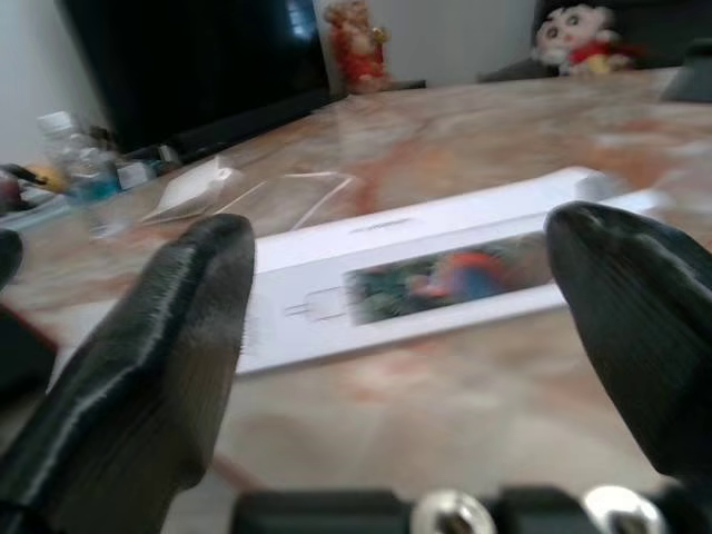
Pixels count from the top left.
Tell me the distance between the camera and the spot at (292,184).

Its depth is about 53.2 centimetres.

is the spot at (347,207) closer than 58 centimetres to the camera
(yes/no)

yes

Now determine: the spot at (214,437) or the spot at (438,318), which is farther from the camera?

The farther one is the spot at (438,318).

Determine whether the spot at (310,361) is positioned at a distance of less than 10 centimetres from the camera. (yes/no)

no

How far from the camera would you say the spot at (337,415) is?

The depth is 19.4 centimetres.

The spot at (471,425) — depth?

About 17.7 centimetres from the camera.

How much is the distance from the spot at (337,415) to the spot at (471,425)?

About 5.6 centimetres apart.

